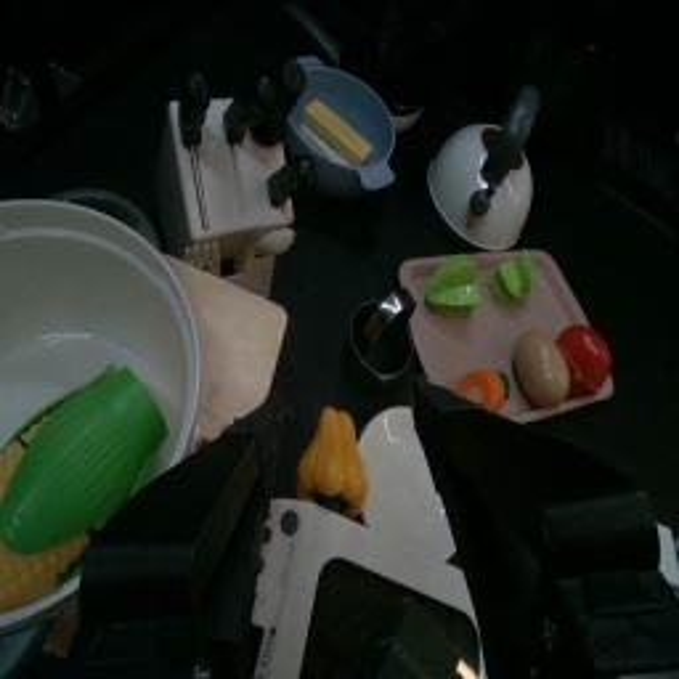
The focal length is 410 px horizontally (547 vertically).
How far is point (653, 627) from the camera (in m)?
0.065
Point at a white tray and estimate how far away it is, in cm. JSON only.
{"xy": [401, 492], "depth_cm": 33.3}
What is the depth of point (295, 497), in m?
0.312
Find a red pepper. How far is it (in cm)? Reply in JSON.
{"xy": [584, 356], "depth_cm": 39.9}
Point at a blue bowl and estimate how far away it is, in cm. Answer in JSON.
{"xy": [340, 120], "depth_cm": 44.5}
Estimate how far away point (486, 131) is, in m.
0.455
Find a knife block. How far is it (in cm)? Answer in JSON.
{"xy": [229, 160], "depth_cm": 30.2}
